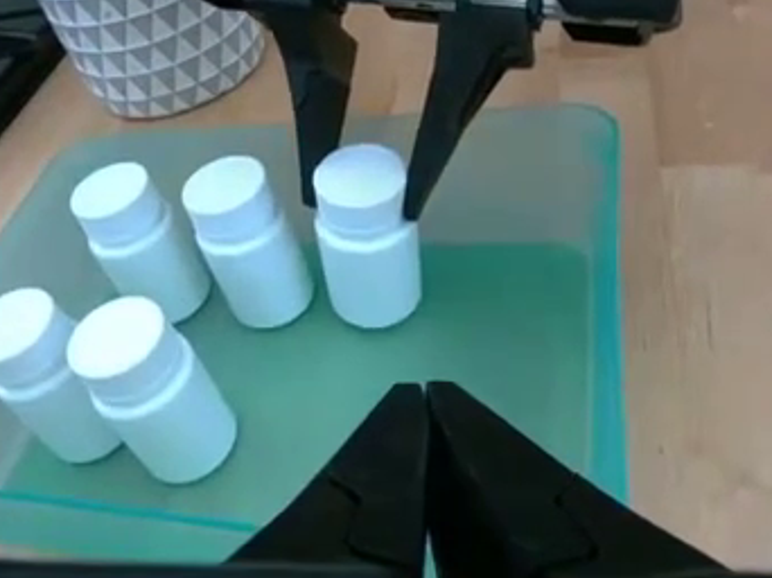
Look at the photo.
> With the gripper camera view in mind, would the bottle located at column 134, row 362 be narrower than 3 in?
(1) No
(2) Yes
(2)
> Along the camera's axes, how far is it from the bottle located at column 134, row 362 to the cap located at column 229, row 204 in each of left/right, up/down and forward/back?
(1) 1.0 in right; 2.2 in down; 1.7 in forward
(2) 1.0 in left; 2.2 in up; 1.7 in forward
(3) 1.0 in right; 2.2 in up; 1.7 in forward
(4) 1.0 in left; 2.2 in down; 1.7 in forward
(3)
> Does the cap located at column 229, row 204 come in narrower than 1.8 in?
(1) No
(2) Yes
(2)
